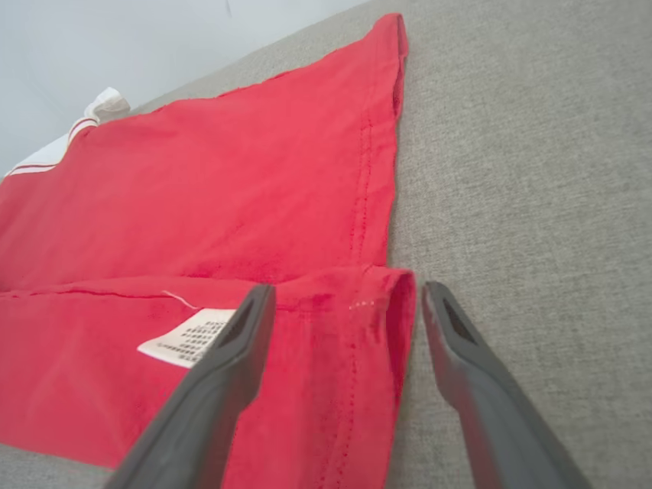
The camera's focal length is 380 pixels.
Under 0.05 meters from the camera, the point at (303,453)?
no
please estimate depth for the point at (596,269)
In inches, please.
4.3 inches
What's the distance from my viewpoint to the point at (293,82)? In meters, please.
0.253 meters
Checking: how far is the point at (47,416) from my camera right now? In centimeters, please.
18.9 centimeters
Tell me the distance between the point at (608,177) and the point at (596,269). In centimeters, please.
3.7 centimeters
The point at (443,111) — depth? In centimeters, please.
18.1 centimeters
